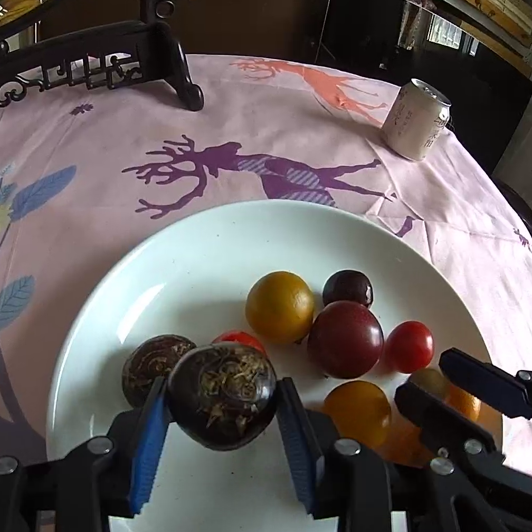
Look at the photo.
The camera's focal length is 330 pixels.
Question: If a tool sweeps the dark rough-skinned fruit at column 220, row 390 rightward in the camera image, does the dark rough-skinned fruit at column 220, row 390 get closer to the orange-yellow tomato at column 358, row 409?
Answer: yes

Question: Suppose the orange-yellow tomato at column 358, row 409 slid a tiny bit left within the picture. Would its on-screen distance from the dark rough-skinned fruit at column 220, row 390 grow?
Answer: no

